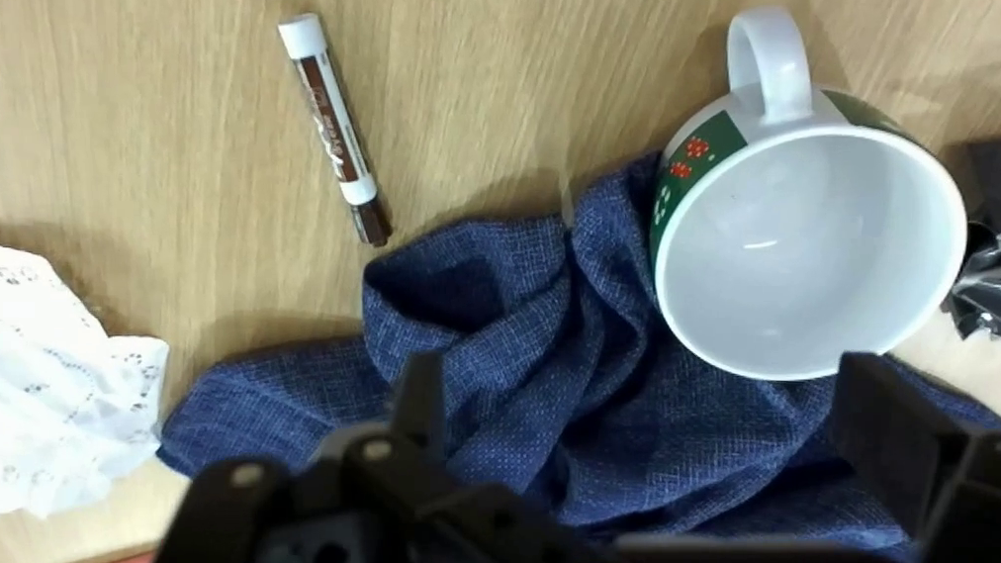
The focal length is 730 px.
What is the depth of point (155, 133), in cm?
37.1
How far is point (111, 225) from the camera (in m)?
0.404
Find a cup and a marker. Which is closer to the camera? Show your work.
Cup: pixel (812, 223), depth: about 36.0 cm
Marker: pixel (302, 35), depth: about 32.3 cm
Comparison: 32.3 < 36.0
Answer: marker
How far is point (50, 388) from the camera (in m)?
0.467
